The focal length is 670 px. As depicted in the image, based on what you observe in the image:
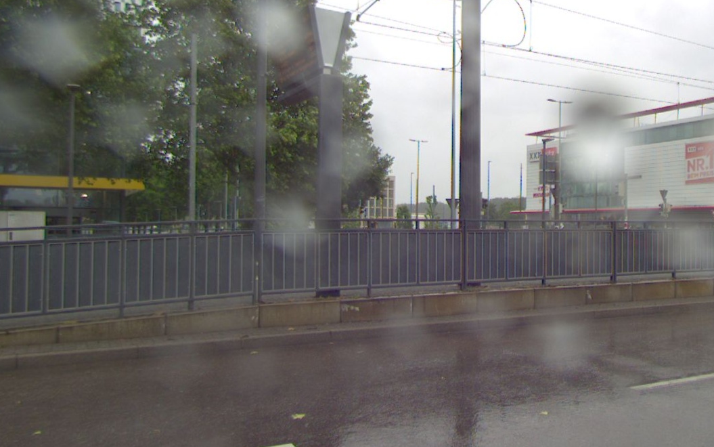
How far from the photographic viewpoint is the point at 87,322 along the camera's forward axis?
7241 millimetres

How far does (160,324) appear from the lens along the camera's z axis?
24.7ft

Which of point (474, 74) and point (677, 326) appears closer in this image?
point (474, 74)

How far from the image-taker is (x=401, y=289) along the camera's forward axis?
8.63m

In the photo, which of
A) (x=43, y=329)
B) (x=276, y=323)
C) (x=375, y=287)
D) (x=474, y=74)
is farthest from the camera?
(x=474, y=74)

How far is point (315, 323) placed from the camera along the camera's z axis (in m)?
8.00

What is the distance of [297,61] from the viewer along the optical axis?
911 centimetres

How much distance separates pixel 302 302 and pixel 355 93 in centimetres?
3271

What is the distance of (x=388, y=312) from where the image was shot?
856 centimetres

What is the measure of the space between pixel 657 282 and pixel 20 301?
29.3 ft

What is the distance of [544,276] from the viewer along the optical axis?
32.9 ft

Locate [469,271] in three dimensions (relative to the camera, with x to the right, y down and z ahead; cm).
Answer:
(159, 65, 924)

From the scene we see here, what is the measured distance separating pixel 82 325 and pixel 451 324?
408 cm

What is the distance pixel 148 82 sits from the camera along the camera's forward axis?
3778cm

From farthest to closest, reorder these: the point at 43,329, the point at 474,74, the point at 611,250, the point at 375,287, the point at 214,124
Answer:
the point at 214,124
the point at 611,250
the point at 474,74
the point at 375,287
the point at 43,329

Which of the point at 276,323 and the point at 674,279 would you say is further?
the point at 674,279

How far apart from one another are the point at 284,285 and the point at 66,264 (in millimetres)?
2292

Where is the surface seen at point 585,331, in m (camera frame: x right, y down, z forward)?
(3.44, 1.57, 9.68)

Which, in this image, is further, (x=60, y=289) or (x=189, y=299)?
(x=189, y=299)

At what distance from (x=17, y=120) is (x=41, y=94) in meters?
7.99

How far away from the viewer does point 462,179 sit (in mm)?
9682

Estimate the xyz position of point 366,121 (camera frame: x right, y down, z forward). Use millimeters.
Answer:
(685, -6006, 41247)

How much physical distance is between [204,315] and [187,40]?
2.95 m
